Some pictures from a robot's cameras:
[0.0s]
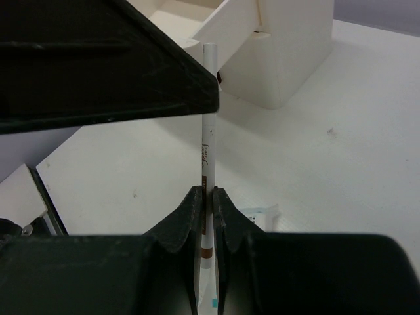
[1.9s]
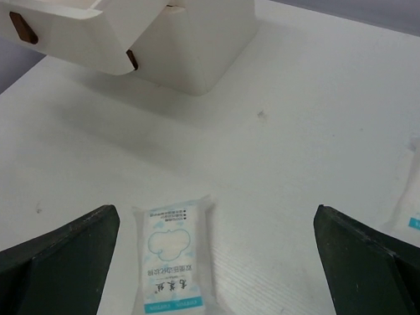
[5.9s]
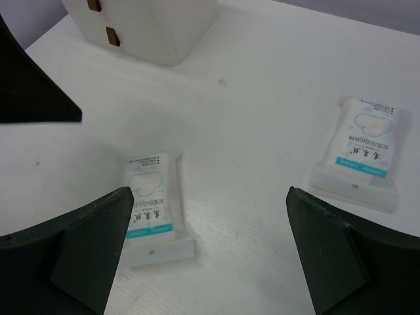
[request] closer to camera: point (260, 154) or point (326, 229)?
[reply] point (326, 229)
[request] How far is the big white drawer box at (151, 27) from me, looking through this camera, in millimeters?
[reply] 435 mm
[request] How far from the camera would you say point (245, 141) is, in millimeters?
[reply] 410 mm
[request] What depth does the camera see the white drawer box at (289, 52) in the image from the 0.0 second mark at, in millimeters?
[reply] 405 mm
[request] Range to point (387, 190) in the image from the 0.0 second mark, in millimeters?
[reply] 343 mm
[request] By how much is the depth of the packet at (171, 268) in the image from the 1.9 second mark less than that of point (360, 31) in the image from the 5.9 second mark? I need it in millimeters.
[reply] 138 mm
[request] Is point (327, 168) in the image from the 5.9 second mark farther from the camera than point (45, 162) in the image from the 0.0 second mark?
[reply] no
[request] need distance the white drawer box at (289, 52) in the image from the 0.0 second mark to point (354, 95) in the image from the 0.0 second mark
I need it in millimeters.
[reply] 140 mm
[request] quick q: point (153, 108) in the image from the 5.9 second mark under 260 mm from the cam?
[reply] no
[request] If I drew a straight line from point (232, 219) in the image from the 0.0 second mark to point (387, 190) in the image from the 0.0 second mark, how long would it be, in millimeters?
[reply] 341 mm
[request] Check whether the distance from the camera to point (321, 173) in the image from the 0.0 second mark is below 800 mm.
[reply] yes
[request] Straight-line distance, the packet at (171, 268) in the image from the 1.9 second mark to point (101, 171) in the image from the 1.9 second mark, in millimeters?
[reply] 210 mm
